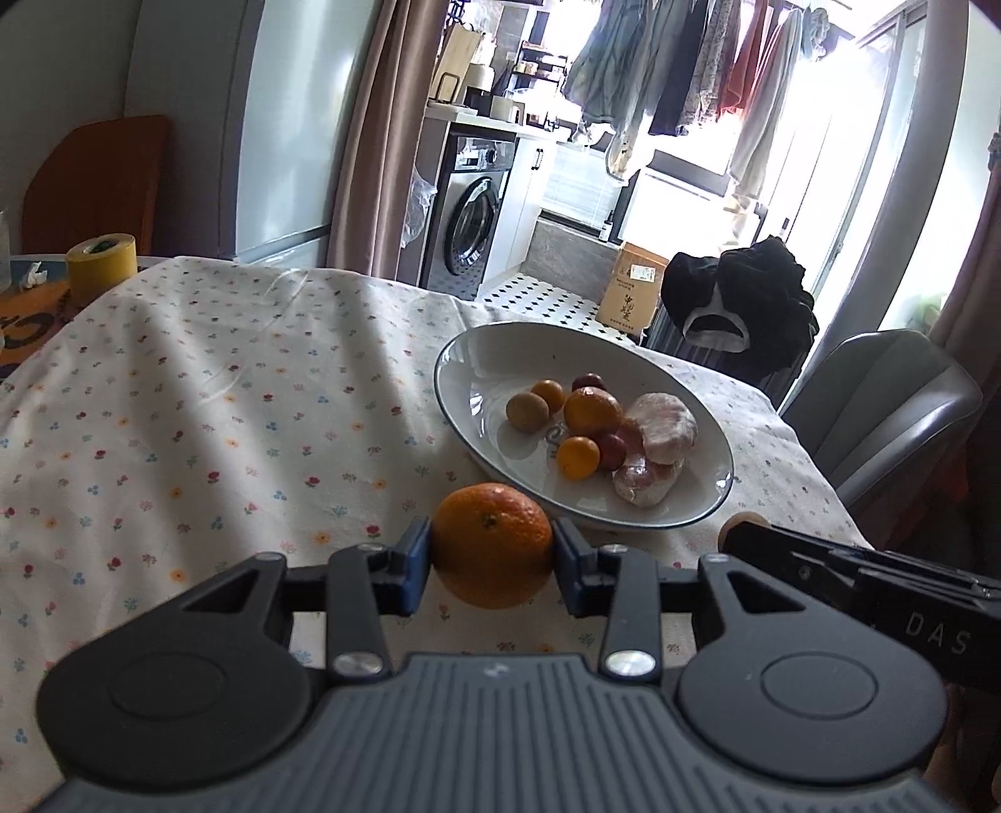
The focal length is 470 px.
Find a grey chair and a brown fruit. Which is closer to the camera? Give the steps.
Grey chair: pixel (888, 407), depth ≈ 69.6 cm
Brown fruit: pixel (527, 410), depth ≈ 29.2 cm
Compare the depths: 29.2 < 69.6
Closer to the camera: brown fruit
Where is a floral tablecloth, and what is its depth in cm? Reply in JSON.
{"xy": [219, 407], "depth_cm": 24.6}
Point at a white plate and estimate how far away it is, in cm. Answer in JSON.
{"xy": [463, 363], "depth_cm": 30.3}
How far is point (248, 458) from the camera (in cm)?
22.3
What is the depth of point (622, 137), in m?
1.641
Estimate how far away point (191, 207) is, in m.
0.740
